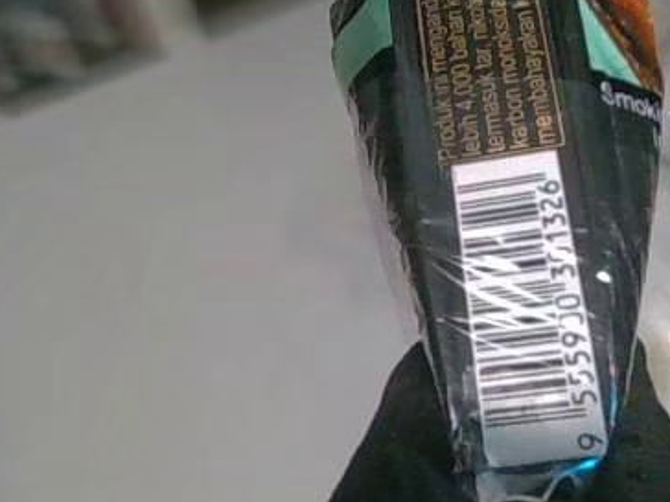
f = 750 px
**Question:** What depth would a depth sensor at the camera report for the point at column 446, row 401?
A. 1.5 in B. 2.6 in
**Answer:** B.

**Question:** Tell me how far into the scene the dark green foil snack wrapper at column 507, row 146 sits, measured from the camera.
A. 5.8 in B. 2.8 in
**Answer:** B.

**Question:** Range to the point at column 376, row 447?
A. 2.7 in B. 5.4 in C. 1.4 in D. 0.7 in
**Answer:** A.

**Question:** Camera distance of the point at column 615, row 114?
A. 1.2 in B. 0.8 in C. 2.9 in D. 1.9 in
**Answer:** C.

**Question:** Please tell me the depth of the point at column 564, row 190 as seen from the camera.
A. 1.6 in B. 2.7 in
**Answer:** B.

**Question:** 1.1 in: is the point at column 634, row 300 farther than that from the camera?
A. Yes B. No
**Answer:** A.

